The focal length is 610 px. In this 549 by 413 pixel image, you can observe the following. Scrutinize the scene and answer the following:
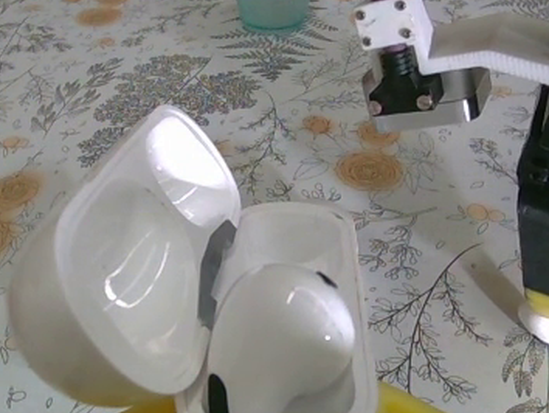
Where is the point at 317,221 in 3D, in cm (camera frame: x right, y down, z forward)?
(0.7, 0.2, 9.3)

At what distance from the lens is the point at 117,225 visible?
0.066m

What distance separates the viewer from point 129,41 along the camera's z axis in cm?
48.7

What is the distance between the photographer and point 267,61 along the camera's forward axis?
459 mm

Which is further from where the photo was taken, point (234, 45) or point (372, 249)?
point (234, 45)

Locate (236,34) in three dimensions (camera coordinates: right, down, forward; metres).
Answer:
(-0.031, -0.141, 0.494)

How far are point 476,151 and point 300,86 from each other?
0.132 m

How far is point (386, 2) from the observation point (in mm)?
198

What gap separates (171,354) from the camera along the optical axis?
6.1 centimetres

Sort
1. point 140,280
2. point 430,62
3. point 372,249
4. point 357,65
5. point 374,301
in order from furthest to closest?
point 357,65 → point 372,249 → point 374,301 → point 430,62 → point 140,280

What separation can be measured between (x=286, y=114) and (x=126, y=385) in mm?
354

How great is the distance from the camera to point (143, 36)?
1.622ft

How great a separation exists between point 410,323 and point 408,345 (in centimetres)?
1.2

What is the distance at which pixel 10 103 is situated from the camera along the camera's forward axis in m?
0.413

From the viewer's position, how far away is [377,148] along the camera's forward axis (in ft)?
1.216

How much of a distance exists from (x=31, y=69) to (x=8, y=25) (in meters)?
0.091

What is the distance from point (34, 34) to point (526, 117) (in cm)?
38.8

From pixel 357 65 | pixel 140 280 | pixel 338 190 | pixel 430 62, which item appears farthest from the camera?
pixel 357 65

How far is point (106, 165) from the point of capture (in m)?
0.071

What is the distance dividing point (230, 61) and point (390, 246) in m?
0.222

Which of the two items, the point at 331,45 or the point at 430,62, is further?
the point at 331,45

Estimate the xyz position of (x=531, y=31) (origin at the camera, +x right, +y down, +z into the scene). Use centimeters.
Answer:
(9.0, -6.2, 21.2)

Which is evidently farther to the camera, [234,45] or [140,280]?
[234,45]
